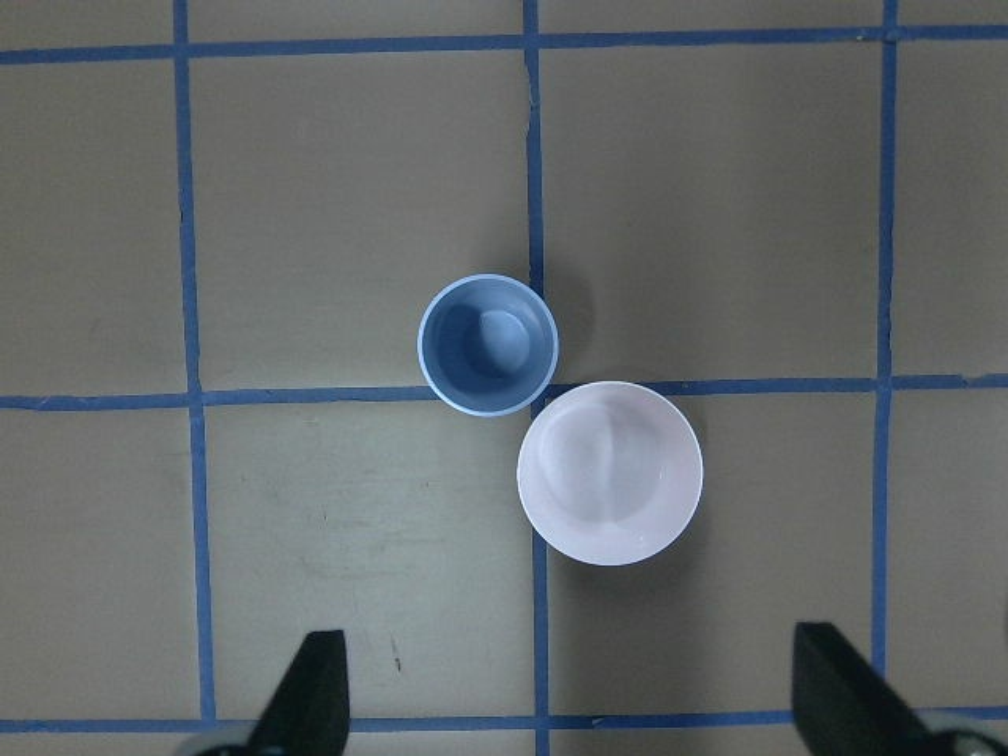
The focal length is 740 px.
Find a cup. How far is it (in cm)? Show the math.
Position in the image: (489, 342)
Edges: (488, 274), (488, 416)
Size in pixels = 416 − 274 = 142 px
True size ≈ 9.0 cm
Distance = focal length × true size / size in pixels = 740 × 9.0 / 142 = 46.9 cm
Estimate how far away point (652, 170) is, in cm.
49.8
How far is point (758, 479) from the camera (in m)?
0.518
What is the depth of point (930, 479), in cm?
51.7
